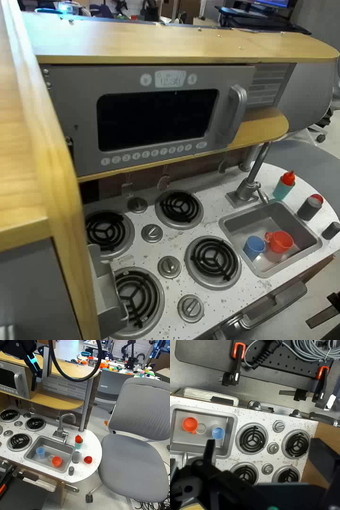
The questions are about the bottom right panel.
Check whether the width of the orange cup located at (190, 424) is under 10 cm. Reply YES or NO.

YES

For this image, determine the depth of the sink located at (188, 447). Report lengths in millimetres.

I'd say 677 mm.

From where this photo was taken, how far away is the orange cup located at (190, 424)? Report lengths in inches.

25.3 in or so.

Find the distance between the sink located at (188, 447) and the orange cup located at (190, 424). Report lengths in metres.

About 0.096 m.

